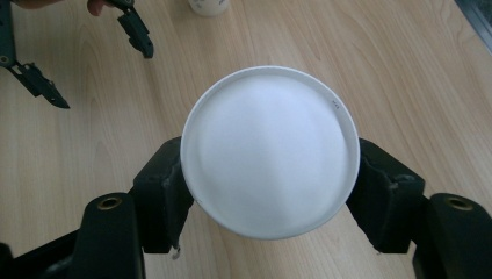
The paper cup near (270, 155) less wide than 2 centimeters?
nope
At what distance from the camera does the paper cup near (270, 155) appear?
about 0.079 meters
